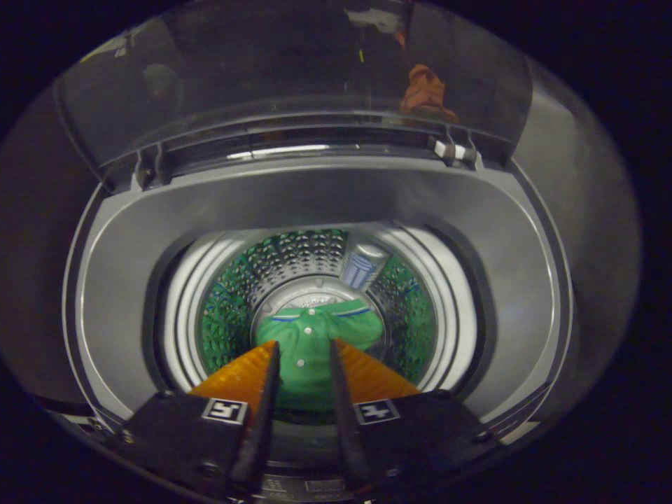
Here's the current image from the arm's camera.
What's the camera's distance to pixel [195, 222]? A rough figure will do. ~16 centimetres.
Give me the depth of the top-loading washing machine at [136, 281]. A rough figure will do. ~14 centimetres.
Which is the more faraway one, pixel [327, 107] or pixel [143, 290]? Pixel [143, 290].
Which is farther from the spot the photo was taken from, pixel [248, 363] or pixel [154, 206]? Pixel [154, 206].
